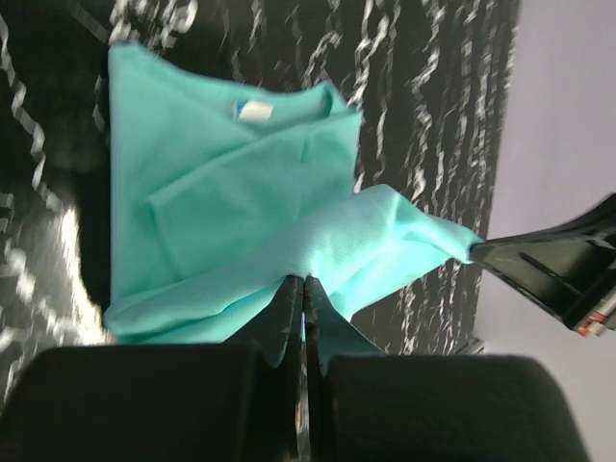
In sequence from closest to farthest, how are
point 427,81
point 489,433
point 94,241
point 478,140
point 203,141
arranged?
point 489,433, point 94,241, point 203,141, point 427,81, point 478,140

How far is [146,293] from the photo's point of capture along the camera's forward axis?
26.0 cm

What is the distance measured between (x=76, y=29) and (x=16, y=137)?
0.225ft

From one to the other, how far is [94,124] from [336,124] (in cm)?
20.0

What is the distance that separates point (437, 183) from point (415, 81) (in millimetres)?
150

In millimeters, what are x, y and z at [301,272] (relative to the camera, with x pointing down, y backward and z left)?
(16, -155, 3)

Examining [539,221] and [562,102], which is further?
[539,221]

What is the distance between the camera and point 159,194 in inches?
10.04

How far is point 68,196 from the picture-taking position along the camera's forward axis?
22.3 centimetres

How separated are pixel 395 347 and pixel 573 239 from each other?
333 mm

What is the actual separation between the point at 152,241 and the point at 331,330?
209 millimetres

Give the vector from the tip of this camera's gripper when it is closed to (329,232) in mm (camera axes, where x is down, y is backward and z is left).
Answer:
(-20, -22, -11)

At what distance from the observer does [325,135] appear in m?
0.34

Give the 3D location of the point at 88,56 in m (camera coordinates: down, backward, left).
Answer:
(-0.103, -0.214, 0.128)

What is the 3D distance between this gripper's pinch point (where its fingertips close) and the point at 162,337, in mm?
148

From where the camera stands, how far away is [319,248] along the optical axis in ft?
0.53

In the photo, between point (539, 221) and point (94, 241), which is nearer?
point (94, 241)

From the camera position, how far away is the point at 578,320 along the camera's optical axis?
0.26 metres

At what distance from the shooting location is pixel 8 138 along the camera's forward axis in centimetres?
19.8

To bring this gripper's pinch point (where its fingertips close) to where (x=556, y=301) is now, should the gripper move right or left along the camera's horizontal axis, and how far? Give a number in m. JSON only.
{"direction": "right", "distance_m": 0.186}

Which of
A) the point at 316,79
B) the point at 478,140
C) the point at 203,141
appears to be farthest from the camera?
the point at 478,140

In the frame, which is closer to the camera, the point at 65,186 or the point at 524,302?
the point at 65,186

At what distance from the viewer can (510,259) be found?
28.0cm

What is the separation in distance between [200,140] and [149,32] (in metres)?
0.07

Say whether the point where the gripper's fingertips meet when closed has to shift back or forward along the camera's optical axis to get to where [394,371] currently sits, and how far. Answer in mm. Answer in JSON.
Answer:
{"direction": "back", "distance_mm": 117}

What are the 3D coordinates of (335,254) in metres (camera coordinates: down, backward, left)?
(0.009, -0.169, -0.012)

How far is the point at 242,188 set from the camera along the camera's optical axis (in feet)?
0.97
